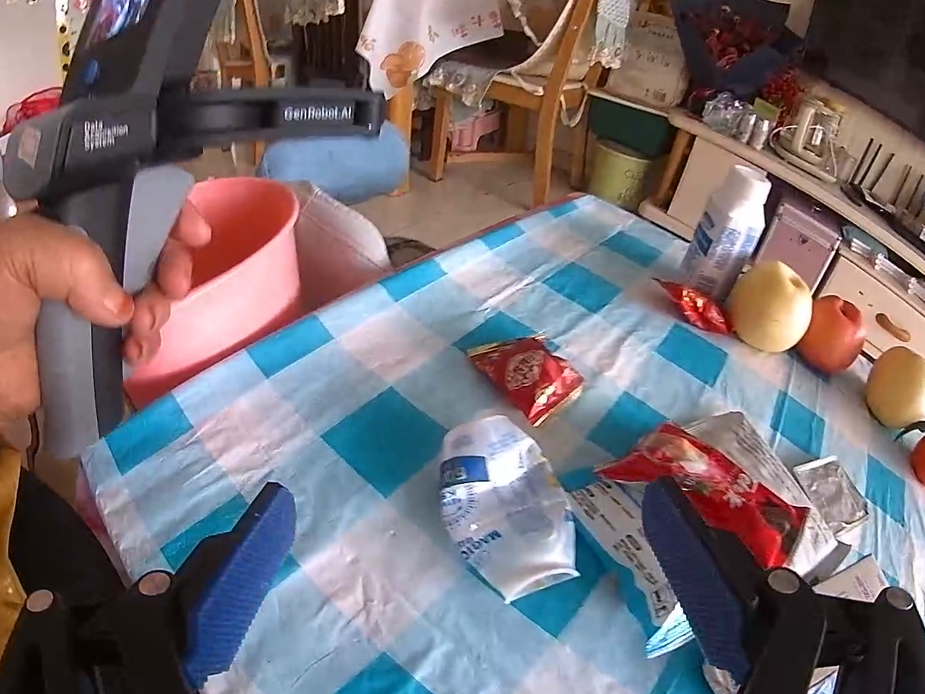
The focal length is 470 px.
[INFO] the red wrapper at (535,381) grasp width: 1.5in.
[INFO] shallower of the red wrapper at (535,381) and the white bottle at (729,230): The red wrapper.
